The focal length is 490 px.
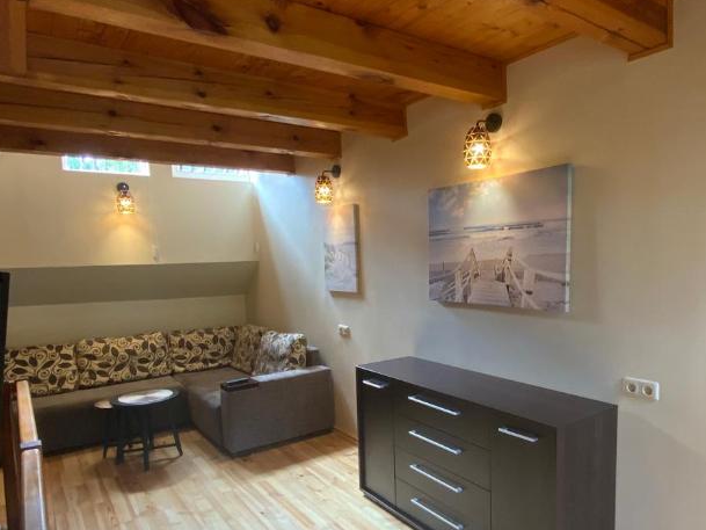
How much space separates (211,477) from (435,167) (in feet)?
8.92

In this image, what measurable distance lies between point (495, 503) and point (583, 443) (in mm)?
508

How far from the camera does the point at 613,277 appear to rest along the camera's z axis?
2.16 m

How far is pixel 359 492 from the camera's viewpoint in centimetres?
319

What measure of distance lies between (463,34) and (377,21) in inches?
16.3

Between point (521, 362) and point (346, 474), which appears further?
point (346, 474)

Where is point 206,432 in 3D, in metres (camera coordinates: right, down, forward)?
(-1.26, 1.48, 4.32)

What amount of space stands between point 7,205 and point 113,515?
296cm

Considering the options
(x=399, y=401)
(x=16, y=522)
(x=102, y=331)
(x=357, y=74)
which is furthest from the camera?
(x=102, y=331)

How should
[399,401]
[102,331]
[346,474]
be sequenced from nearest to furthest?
1. [399,401]
2. [346,474]
3. [102,331]

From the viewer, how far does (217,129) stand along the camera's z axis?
358 cm

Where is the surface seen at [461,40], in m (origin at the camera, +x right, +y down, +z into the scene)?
(0.53, -1.06, 2.42)

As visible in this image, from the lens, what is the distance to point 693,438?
1862mm

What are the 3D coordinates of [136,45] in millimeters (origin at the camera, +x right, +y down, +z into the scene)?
(-1023, -1035, 2559)

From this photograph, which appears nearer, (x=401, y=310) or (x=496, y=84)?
(x=496, y=84)

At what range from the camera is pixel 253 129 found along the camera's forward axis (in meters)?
3.73

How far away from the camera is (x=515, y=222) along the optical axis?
2566 mm

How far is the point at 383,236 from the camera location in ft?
12.1

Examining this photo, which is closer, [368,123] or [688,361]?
[688,361]

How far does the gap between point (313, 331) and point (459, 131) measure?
2.42 metres

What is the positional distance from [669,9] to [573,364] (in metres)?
1.55

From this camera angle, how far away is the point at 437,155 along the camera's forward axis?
317cm

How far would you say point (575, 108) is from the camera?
234 cm
